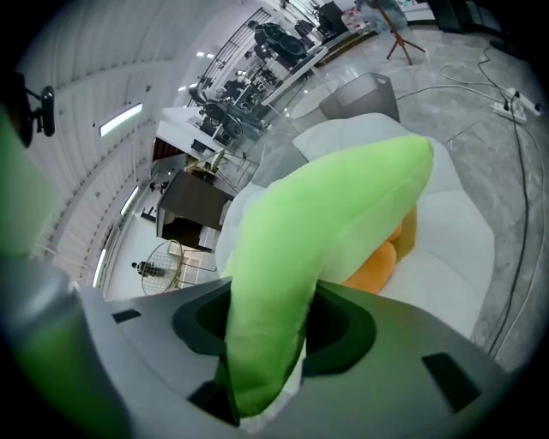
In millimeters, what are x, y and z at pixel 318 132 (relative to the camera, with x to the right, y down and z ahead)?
(188, -357, 488)

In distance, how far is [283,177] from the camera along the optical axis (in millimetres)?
559

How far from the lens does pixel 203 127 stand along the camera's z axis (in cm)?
315.2

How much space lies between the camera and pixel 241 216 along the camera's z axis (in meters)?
0.57

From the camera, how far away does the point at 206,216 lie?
1108mm

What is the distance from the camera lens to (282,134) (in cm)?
137.7

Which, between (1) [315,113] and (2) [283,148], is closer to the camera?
(2) [283,148]

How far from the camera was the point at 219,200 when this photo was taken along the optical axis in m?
1.27

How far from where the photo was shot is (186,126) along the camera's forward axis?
9.573ft

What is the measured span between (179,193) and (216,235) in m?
0.93

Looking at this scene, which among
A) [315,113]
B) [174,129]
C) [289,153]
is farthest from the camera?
[174,129]

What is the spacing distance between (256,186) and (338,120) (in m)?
0.47

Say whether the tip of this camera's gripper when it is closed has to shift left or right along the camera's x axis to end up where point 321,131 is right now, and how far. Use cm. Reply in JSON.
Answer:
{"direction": "right", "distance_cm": 20.3}

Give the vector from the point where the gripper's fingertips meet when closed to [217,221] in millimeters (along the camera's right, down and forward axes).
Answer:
(-541, 8, 1064)

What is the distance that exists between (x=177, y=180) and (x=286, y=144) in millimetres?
1037

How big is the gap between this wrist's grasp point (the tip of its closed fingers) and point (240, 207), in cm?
51.6

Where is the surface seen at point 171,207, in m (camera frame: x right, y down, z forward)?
(-0.853, -0.060, 0.897)

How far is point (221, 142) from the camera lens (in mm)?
3566

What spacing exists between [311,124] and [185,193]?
1180 millimetres

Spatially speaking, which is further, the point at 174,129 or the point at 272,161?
the point at 174,129

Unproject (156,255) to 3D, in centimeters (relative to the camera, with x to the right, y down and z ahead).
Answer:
(-433.8, 146.0, 365.3)

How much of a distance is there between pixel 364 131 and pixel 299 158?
11.14 inches

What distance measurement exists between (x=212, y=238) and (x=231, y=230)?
155.7 centimetres

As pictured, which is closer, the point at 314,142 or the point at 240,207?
the point at 314,142

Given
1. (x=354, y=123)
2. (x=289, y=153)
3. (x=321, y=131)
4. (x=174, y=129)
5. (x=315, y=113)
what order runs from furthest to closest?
(x=174, y=129) → (x=315, y=113) → (x=289, y=153) → (x=321, y=131) → (x=354, y=123)

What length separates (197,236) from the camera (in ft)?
5.42
